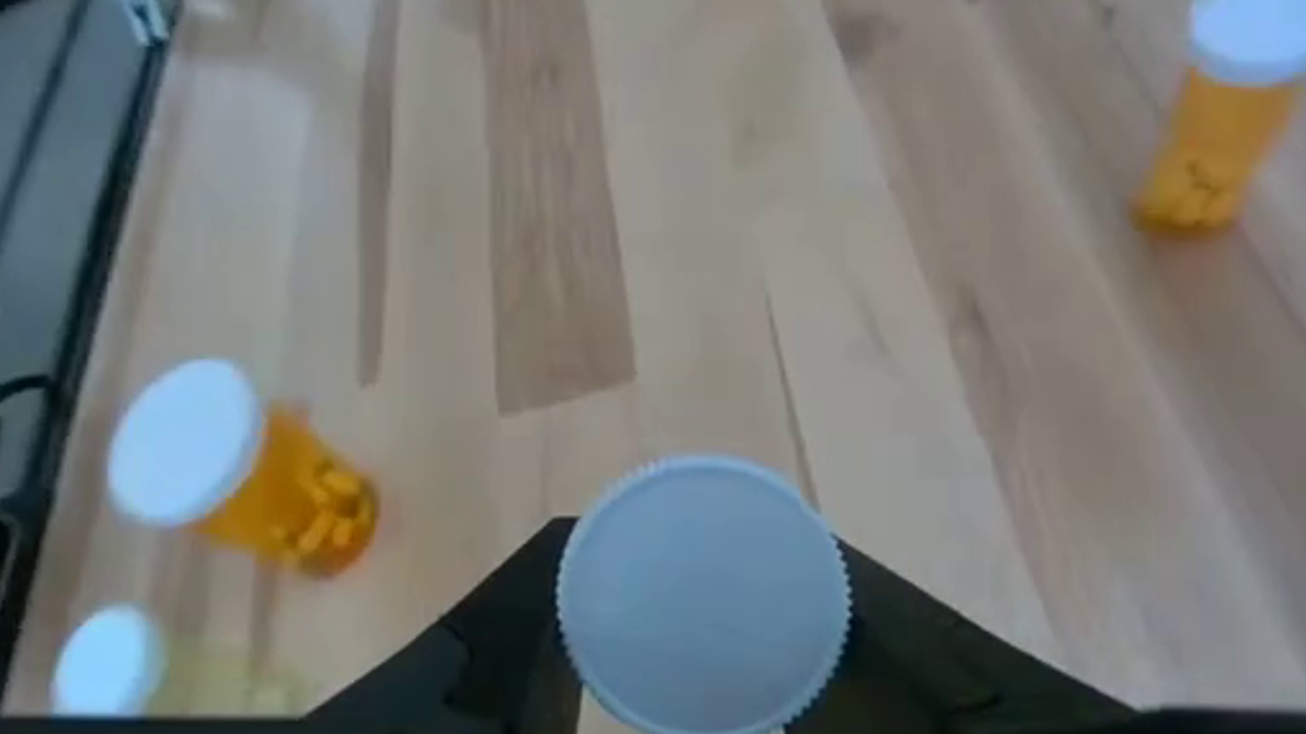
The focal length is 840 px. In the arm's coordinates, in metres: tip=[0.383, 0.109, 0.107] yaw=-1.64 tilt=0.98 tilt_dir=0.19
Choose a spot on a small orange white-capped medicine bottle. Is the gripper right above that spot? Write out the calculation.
Small orange white-capped medicine bottle: at (1273, 19)
Where the gripper would land: (802, 723)
Gap right in the picture ≈ 0.124 m
Gap up in the picture ≈ 0.119 m
Picture right, in the arm's axes = (cos(yaw), sin(yaw)) = (cos(-1.64), sin(-1.64)) = (-0.069, -0.998)
Picture up, in the arm's axes = (-sin(yaw), cos(yaw)) = (0.998, -0.069)
Move = gap right × picture right + gap up × picture up = 0.124 × (-0.069, -0.998) + 0.119 × (0.998, -0.069) = (0.110, -0.132) m
Goal = tip + move = (0.383, 0.109) + (0.110, -0.132) = (0.493, -0.023) m
Length of the move = √(0.110² + (-0.132)²) = 0.172 m
Lined up (within 0.02 m)? 0.172 ≥ 0.02, so no
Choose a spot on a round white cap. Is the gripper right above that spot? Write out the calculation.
Round white cap: at (701, 576)
Where the gripper would land: (802, 723)
Gap right in the picture ≈ 0.010 m (measured in the arm's xy plane; from this camera angle, the point appears left of the landing spot)
Gap up in the picture ≈ -0.014 m (measured in the arm's xy plane; from this camera angle, the point appears above the landing spot)
Picture right, in the arm's axes = (cos(yaw), sin(yaw)) = (cos(-1.64), sin(-1.64)) = (-0.069, -0.998)
Picture up, in the arm's axes = (-sin(yaw), cos(yaw)) = (0.998, -0.069)
Move = gap right × picture right + gap up × picture up = 0.010 × (-0.069, -0.998) + (-0.014) × (0.998, -0.069) = (-0.015, -0.009) m
Goal = tip + move = (0.383, 0.109) + (-0.015, -0.009) = (0.368, 0.100) m
Length of the move = √((-0.015)² + (-0.009)²) = 0.017 m
Lined up (within 0.02 m)? 0.017 < 0.02, so yes
